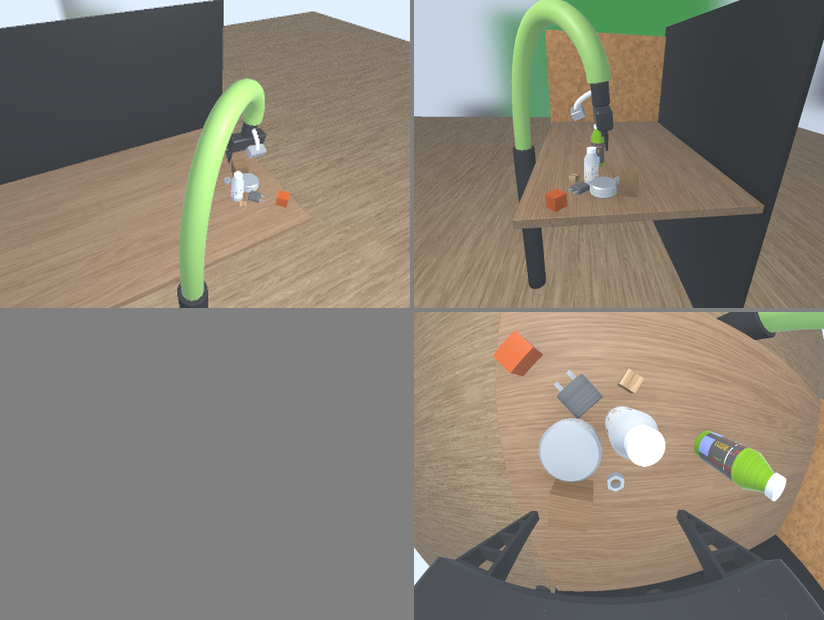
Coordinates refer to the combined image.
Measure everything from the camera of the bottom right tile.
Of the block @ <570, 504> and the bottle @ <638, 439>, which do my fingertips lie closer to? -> The bottle.
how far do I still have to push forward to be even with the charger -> 0.114 m.
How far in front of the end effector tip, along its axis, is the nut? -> 0.152 m.
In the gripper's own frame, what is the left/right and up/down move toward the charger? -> Left by 0.038 m, then up by 0.092 m.
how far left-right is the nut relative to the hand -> Right by 0.009 m.
